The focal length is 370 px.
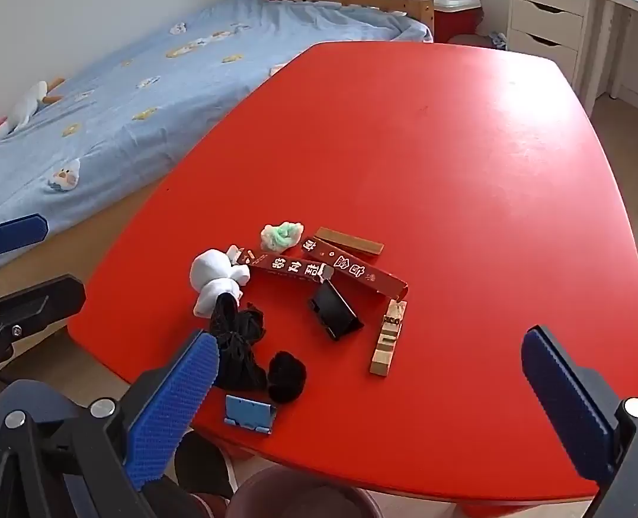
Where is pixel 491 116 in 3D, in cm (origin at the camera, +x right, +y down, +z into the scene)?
(22.1, -18.3, 41.0)

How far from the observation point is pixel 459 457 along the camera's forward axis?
0.606ft

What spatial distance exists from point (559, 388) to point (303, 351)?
0.638 ft

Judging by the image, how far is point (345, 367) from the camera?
0.24 m

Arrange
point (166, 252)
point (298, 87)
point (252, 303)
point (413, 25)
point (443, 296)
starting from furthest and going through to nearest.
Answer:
point (413, 25) → point (298, 87) → point (166, 252) → point (252, 303) → point (443, 296)

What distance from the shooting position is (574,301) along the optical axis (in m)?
0.23

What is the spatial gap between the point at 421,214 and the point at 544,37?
4.332 ft

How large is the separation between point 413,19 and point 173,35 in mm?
1077

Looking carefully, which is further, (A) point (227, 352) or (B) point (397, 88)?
(B) point (397, 88)

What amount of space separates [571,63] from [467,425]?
4.759ft

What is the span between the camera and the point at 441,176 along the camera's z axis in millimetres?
349

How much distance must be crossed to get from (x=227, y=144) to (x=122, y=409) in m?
0.43

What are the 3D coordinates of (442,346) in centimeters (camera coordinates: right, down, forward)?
(8.3, 6.1, 23.6)

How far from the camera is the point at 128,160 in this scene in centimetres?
64.1

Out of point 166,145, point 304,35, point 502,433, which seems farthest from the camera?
point 304,35

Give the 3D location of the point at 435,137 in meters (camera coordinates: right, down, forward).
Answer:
(0.134, -0.141, 0.394)

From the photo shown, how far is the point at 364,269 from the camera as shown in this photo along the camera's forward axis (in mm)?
272

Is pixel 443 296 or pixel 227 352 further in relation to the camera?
pixel 443 296

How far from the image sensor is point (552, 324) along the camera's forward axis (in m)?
0.23

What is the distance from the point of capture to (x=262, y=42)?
99.0 centimetres

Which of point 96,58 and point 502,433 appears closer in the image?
point 502,433

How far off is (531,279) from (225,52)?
3.546 ft

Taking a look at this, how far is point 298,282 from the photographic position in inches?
11.55
